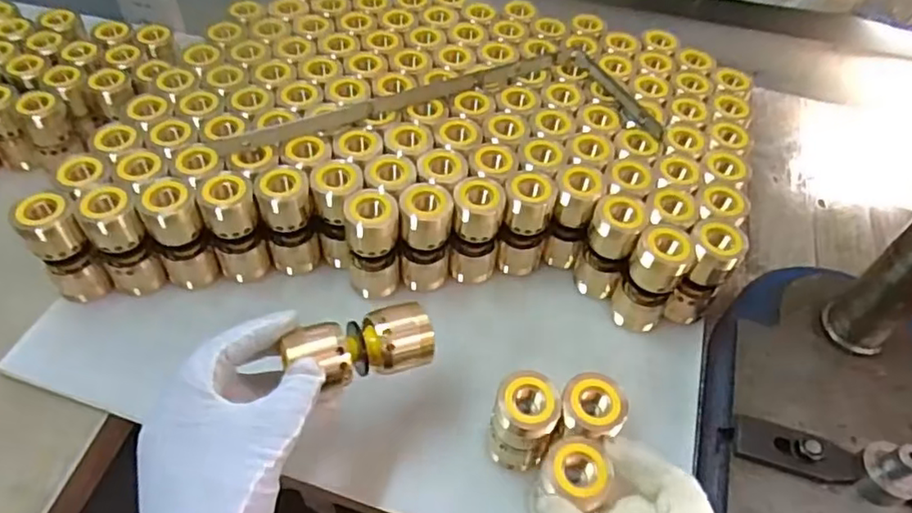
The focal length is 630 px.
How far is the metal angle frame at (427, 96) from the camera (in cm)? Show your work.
Edge pixels: (208, 144), (664, 127)
Actual span ≈ 39.5 cm
Apparent span = √((664 - 208)² + (144 - 127)²) = 456 px
Depth = focal length · actual span / apparent span = 630 · 39.5 / 456 = 54.6 cm
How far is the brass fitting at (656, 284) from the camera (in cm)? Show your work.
Edge pixels: (677, 227), (628, 330)
Actual span ≈ 8.9 cm
Apparent span = √((677 - 628)² + (330 - 227)²) = 114 px
Depth = focal length · actual span / apparent span = 630 · 8.9 / 114 = 49.2 cm
